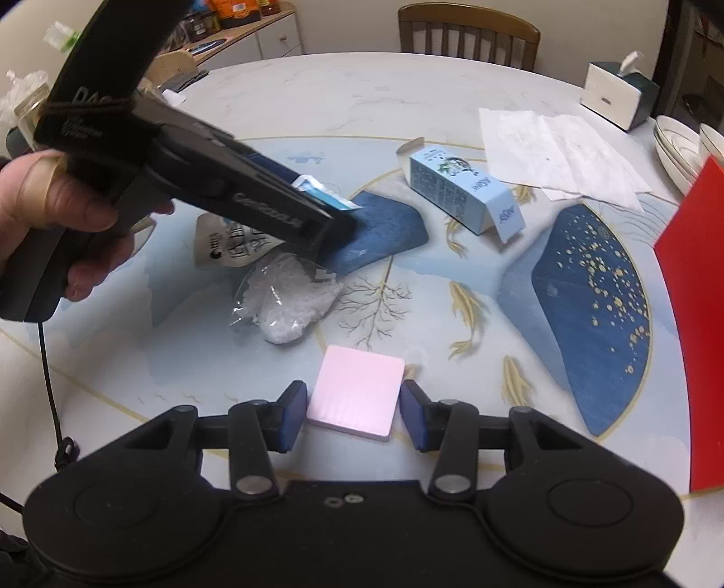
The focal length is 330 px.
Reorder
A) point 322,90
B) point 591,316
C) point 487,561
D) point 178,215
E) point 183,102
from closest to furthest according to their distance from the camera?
point 487,561
point 591,316
point 178,215
point 322,90
point 183,102

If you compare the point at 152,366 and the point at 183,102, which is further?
the point at 183,102

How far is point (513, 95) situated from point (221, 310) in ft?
1.41

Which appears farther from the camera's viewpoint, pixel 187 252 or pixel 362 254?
pixel 187 252

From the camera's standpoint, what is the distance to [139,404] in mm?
180

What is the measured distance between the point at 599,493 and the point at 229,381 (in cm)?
18.4

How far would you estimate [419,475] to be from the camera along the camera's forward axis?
0.490 feet

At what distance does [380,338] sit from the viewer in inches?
7.47

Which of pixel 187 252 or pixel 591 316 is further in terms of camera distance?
pixel 187 252

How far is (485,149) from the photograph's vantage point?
10.83 inches

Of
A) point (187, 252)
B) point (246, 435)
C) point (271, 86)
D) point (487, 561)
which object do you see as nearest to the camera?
point (487, 561)

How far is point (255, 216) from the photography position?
127 millimetres

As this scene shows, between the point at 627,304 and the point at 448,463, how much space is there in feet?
0.70

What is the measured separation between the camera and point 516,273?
8.02 inches

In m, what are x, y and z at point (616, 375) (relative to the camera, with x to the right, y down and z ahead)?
(0.162, 0.041, 0.159)

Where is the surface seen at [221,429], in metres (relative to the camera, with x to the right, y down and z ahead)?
(-0.038, 0.034, 0.087)

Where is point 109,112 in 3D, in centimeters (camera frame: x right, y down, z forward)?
(-8.8, -7.1, 8.1)

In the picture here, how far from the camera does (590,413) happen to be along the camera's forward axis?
5.95 inches

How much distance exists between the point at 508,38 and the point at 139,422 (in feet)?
4.02

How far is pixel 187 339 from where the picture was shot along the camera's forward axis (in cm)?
20.1

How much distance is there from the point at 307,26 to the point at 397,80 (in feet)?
2.90

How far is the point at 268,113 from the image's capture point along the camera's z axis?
0.35 meters

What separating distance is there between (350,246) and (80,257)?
16.9 centimetres
